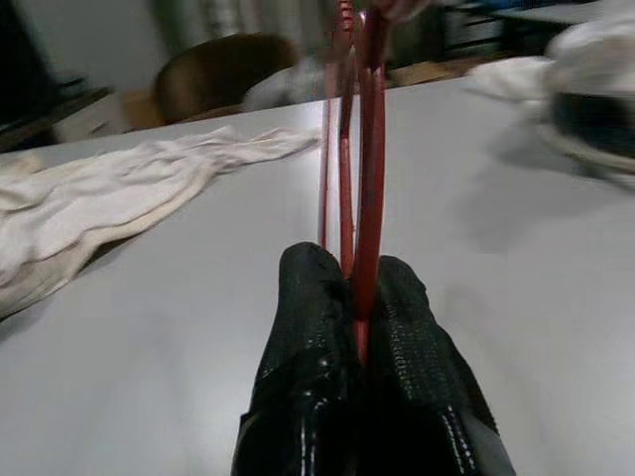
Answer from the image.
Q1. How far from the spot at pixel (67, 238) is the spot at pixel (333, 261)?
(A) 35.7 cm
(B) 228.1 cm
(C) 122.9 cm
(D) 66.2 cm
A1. A

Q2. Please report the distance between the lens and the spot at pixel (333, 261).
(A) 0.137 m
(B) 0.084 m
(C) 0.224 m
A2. B

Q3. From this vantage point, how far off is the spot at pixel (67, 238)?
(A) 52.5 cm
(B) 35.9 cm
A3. B

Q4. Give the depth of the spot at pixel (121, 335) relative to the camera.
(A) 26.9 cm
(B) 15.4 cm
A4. A

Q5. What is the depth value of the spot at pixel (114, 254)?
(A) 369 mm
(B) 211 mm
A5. A

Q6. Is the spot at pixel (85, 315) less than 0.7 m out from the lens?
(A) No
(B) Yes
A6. B

